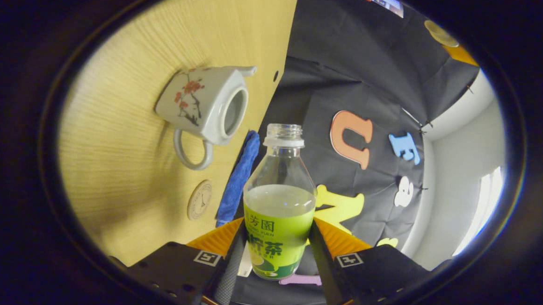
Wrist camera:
Q: What distance is the point at (x=334, y=174) from the camera at, in inches?
A: Maybe 26.6 inches.
Q: Give a pixel on the white teapot, and its distance along the optical axis in inches. Not visible? Then just say "none".
A: (x=205, y=106), 3.4 inches
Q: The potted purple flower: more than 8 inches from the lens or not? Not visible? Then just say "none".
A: none
